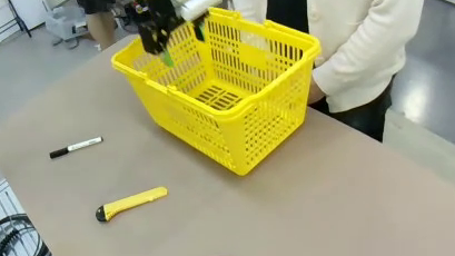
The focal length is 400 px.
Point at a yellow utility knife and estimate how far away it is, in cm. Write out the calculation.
Position in the image: (106, 212)
Endpoints: (96, 217), (164, 187)
Span in the image = sqrt((164 - 96)^2 + (217 - 187)^2) = 74 px
Real span ≈ 14.3 cm
Depth = focal length * real span / span in the image = 400 * 14.3 / 74 = 77.3 cm
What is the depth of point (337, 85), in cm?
75.2
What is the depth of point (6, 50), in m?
3.96
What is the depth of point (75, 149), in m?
0.94
